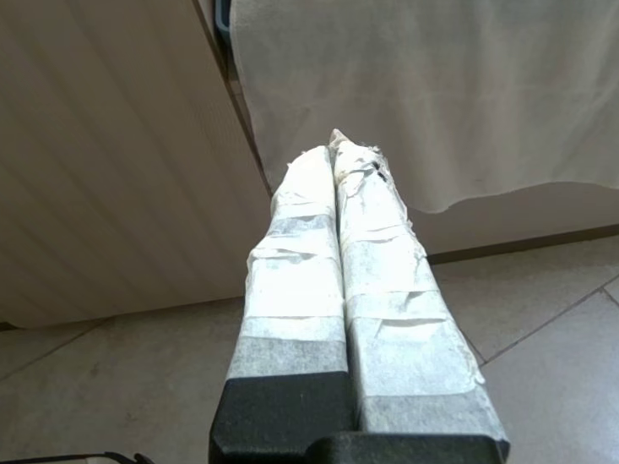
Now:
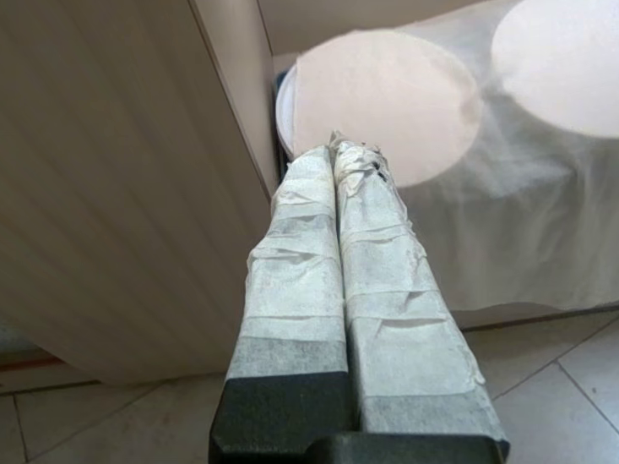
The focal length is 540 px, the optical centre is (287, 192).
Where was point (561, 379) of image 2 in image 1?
[610, 310]
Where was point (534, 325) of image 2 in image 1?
[571, 246]
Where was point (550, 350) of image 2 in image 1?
[593, 275]
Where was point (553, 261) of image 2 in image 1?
out of view
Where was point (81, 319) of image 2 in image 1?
out of view
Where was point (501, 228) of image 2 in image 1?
[548, 36]
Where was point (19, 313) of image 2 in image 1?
out of view
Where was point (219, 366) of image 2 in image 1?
[158, 299]
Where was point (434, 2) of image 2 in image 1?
out of view
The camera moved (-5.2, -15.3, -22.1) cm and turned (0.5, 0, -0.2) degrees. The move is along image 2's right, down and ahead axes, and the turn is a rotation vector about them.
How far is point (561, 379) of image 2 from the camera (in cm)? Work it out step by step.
In image 1: (610, 310)
Lens distortion: small
Corrected for the turn = (610, 310) rotated by (-0.5, 0, 0.2) degrees = (610, 316)
Shift in y = 316 − 379 = -63 px
Pixels from centre = 316 − 192 = 124 px
Depth = (focal length × move down − pixels from centre × move ahead) / shift = (540 × (-15.3) − 124 × (-22.1)) / (-63) = (-8262 − (-2740.4)) / (-63) = -5521.6 / (-63) = 87.6 cm
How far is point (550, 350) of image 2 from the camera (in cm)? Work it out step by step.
In image 1: (593, 275)
Lens distortion: small
Corrected for the turn = (593, 275) rotated by (-0.5, 0, 0.2) degrees = (593, 281)
Shift in y = 281 − 350 = -69 px
Pixels from centre = 281 − 192 = 89 px
Depth = (focal length × move down − pixels from centre × move ahead) / shift = (540 × (-15.3) − 89 × (-22.1)) / (-69) = (-8262 − (-1966.9)) / (-69) = -6295.1 / (-69) = 91.2 cm
